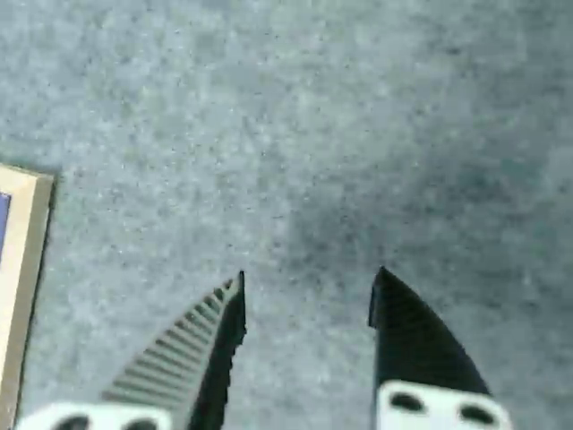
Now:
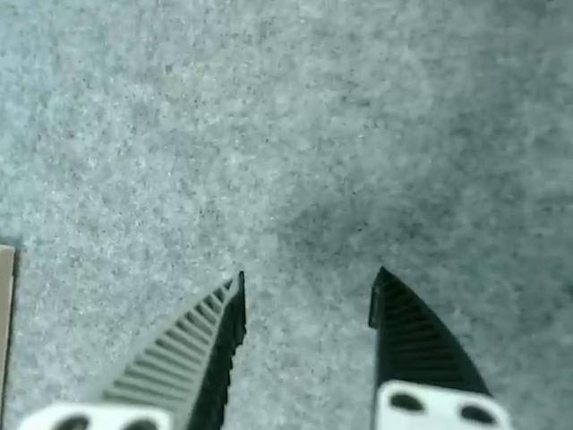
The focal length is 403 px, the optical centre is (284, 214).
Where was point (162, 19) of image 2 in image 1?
out of view
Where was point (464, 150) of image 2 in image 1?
[555, 109]
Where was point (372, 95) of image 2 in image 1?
[462, 42]
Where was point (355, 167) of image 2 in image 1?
[436, 119]
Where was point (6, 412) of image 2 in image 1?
[28, 351]
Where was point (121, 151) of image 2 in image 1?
[180, 83]
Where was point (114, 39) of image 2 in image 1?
out of view
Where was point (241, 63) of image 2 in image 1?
out of view
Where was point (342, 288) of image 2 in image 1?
[406, 245]
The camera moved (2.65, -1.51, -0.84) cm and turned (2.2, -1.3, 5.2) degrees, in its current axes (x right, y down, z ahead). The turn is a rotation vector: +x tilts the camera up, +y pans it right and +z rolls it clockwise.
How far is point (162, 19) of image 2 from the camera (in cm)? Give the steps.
In image 1: out of view, so can't triangulate
Estimated depth ≈ 16.2 cm
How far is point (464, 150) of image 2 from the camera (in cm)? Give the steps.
In image 1: (555, 109)
Lens distortion: small
Corrected for the turn = (555, 109) rotated by (-2.2, 1.3, -5.2) degrees = (555, 99)
Parallax in x = 555 − 464 = 91 px
Pixels from centre = 555 − 284 = 271 px
Depth = (focal length × move right − pixels from centre × move ahead) ÷ parallax = (403 × 2.65 − 271 × (-0.84)) ÷ 91 = (1067.95 − (-227.64)) ÷ 91 = 1295.59 ÷ 91 = 14.2 cm
